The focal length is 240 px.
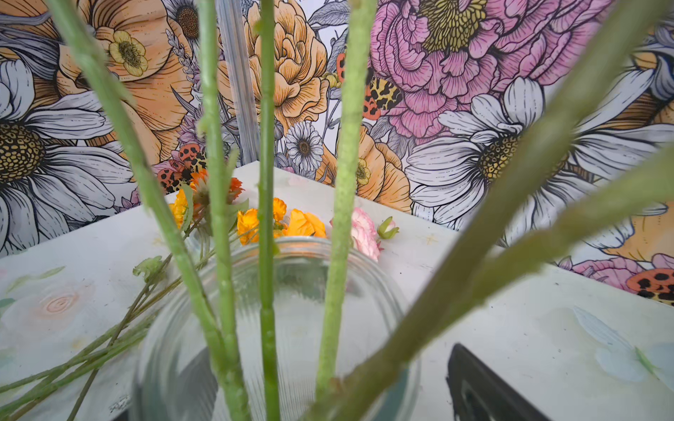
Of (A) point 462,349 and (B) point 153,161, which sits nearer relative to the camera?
(A) point 462,349

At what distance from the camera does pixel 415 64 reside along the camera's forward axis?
16.09 inches

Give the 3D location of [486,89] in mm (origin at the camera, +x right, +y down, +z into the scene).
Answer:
(220, -166, 367)

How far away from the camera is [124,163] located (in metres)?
0.489

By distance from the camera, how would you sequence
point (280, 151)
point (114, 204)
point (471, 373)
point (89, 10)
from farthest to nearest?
point (280, 151) → point (114, 204) → point (89, 10) → point (471, 373)

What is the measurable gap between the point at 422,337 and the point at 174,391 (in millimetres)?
77

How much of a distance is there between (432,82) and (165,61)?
1.751 feet

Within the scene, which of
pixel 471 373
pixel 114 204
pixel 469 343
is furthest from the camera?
pixel 114 204

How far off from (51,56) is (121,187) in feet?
0.720

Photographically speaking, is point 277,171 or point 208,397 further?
point 277,171

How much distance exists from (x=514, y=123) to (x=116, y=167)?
2.379 feet

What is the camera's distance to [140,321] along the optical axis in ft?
0.869

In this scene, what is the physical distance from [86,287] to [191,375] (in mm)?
383

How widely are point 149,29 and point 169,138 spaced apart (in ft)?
0.629

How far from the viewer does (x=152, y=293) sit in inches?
11.94

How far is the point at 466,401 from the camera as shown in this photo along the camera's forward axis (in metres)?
0.079

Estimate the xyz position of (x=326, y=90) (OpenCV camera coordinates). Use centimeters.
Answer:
(-2.4, -24.1, 52.6)

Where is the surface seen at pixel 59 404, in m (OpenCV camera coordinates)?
(-0.255, 0.166, 0.201)

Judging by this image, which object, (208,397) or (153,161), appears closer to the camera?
(208,397)

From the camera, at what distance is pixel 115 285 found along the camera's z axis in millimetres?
316

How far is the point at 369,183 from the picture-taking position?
1.801 feet

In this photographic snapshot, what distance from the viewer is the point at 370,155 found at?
522mm

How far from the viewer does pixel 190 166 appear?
601 millimetres
